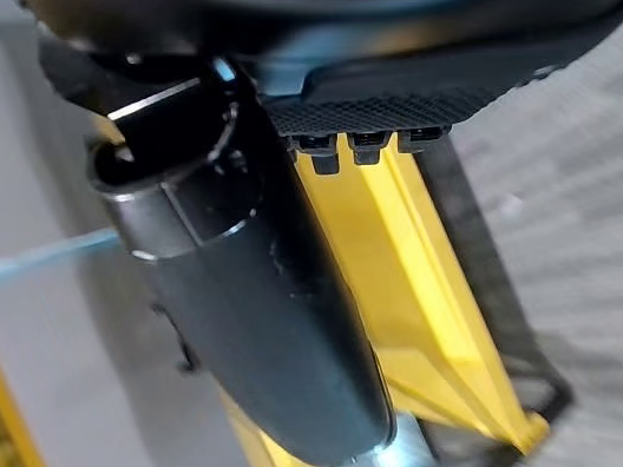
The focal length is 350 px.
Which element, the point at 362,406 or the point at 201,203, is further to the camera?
the point at 362,406

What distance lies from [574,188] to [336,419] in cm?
71.8

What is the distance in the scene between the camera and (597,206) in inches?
23.23

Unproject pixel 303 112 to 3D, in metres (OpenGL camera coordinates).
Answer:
(-0.001, 0.026, -0.080)

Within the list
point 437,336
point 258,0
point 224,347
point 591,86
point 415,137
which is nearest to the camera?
point 258,0

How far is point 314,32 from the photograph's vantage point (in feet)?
0.169

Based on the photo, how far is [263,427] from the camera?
8.1 centimetres

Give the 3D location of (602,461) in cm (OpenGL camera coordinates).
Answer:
(64.0, -50.2, -70.4)

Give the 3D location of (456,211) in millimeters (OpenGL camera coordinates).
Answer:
(349, 53, -839)

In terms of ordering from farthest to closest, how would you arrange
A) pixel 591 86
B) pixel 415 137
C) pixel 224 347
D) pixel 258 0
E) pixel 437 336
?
pixel 437 336 → pixel 591 86 → pixel 415 137 → pixel 224 347 → pixel 258 0

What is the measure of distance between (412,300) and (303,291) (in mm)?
725

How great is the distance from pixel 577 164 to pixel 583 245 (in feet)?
0.490

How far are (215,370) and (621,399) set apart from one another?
895 mm

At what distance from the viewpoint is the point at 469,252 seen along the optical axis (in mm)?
839

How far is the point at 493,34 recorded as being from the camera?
0.169 feet

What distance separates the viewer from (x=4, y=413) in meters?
0.637

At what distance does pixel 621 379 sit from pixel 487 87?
2.805ft

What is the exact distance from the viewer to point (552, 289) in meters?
0.694

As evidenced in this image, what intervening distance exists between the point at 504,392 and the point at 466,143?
0.515 m

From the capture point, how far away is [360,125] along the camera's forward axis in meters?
0.091

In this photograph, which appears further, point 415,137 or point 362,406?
point 415,137

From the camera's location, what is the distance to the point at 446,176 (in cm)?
83.5

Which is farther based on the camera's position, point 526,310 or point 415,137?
point 526,310
